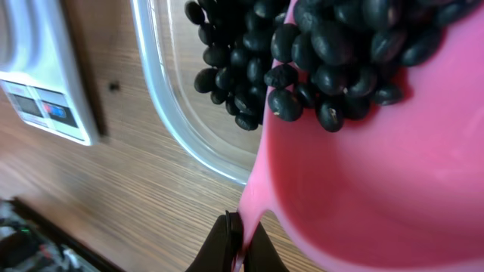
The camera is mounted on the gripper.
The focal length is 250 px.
The gripper is lined up with the scale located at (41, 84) once it moves 20.3 centimetres to the left and 1.6 centimetres up.
The axial distance from the jaws to the scale is 17.4 centimetres.
